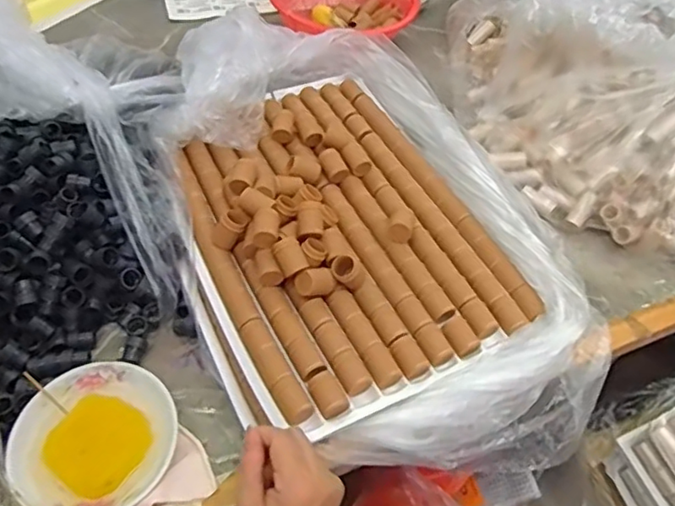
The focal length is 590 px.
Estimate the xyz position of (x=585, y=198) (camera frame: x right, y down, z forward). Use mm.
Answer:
(302, -67, 717)

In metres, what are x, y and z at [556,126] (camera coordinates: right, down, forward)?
(0.276, -0.161, 0.736)

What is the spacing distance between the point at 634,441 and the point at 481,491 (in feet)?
0.645

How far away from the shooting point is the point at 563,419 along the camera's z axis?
0.570 meters

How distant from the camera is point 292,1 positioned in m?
0.960

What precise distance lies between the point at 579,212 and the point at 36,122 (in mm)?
636

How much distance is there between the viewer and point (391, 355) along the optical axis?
21.35 inches

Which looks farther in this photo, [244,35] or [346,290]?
[244,35]

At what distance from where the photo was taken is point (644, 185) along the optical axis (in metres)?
0.700

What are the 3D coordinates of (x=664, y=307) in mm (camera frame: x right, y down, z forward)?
(351, 57, 643)

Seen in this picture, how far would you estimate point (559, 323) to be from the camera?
0.578 m

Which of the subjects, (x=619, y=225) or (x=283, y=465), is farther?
(x=619, y=225)

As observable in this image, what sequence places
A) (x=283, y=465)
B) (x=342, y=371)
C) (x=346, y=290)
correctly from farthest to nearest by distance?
1. (x=346, y=290)
2. (x=342, y=371)
3. (x=283, y=465)

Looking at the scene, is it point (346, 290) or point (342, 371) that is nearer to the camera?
point (342, 371)

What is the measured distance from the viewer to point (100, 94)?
1.999 feet

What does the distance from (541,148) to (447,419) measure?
399mm

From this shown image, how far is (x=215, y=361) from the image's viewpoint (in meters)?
0.561

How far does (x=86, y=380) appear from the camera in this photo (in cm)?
53.5

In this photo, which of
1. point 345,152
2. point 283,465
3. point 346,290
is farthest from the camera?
point 345,152

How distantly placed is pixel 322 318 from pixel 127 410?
0.190 m

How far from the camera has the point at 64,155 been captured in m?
0.597

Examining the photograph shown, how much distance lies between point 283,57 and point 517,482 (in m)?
0.616

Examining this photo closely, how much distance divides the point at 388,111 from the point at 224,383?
0.423 m
